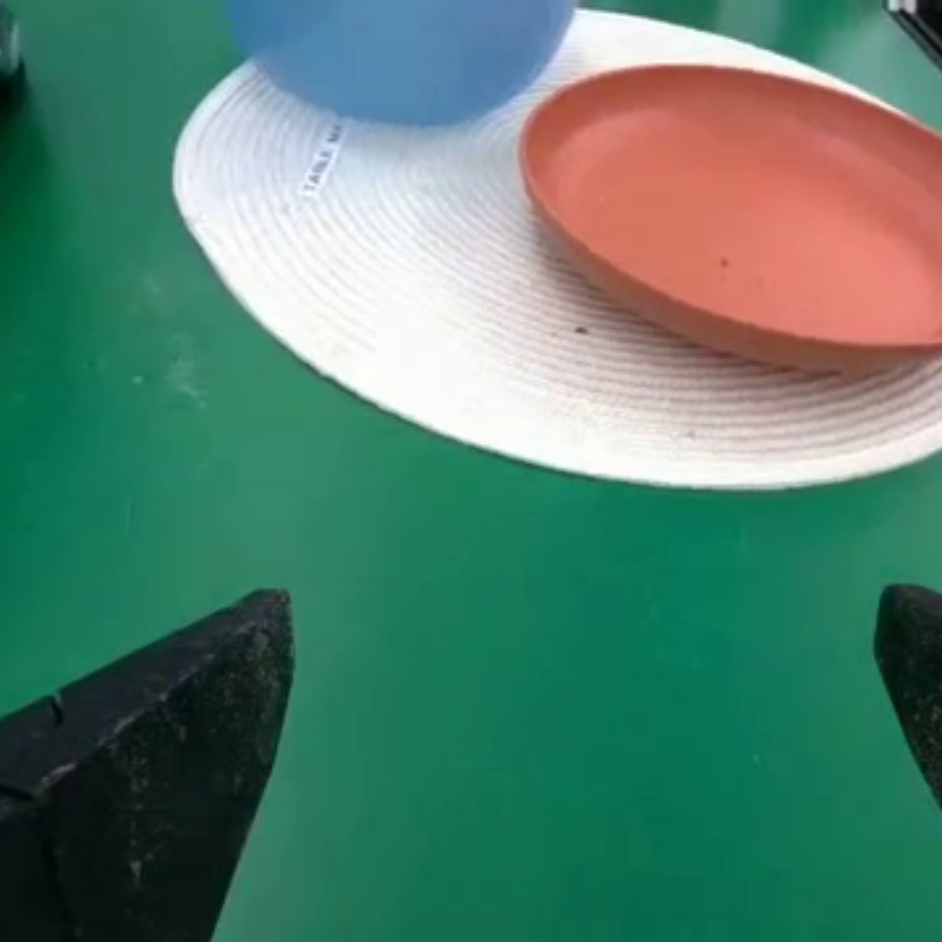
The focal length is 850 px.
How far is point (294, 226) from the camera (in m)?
0.334
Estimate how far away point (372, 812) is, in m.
0.194
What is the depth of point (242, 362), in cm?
28.4
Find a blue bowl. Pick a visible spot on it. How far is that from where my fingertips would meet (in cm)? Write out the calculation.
Where the fingertips would meet: pixel (589, 627), depth: about 11.0 cm
Blue bowl: pixel (388, 61), depth: about 34.3 cm
Forward = object depth - fingertip depth = 34.3 - 11.0 = 23.3 cm
Right of the fingertips: about -6.0 cm
Down from the fingertips: about -18.9 cm
Straight-line distance = sqrt(forward^2 + right^2 + down^2) = sqrt(23.3^2 + (-6.0)^2 + (-18.9)^2) = 30.6 cm
